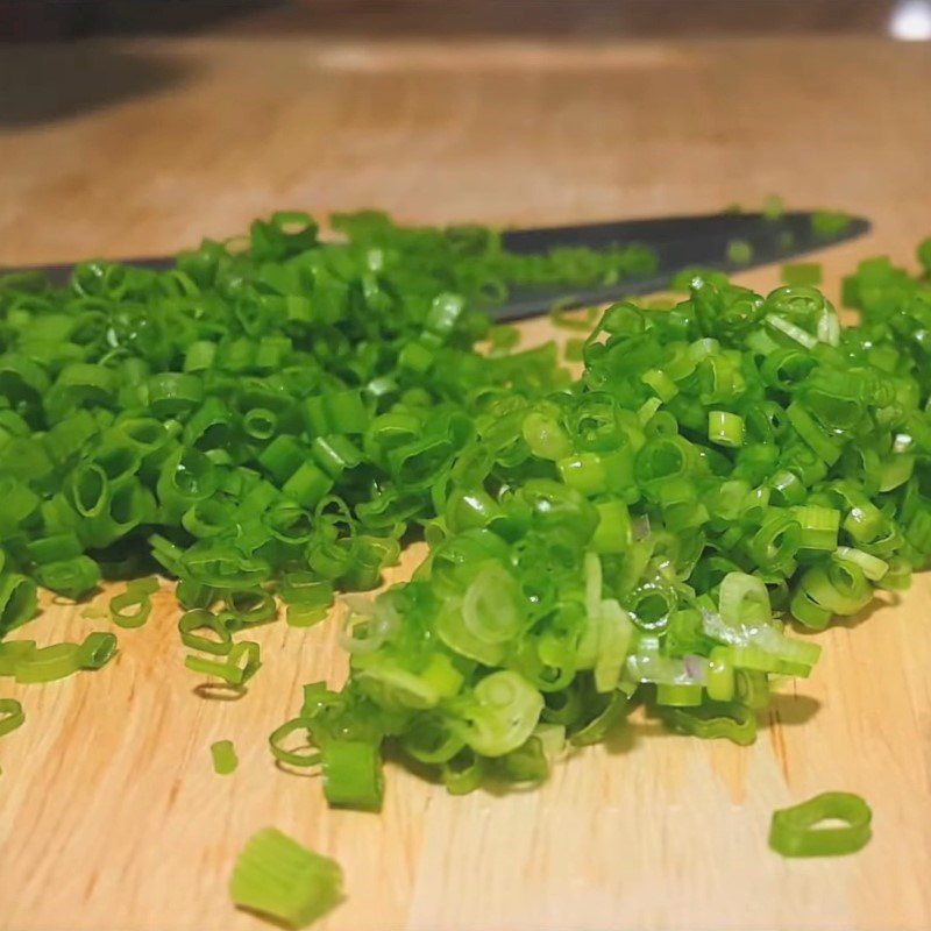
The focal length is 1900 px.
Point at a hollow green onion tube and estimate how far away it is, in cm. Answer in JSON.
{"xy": [822, 839], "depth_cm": 19.9}
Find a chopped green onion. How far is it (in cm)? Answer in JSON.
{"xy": [284, 880], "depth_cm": 19.6}
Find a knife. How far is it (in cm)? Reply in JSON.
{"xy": [652, 235], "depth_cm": 33.3}
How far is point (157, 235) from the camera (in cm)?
35.4
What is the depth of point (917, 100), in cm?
43.8
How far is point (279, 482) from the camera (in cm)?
24.7
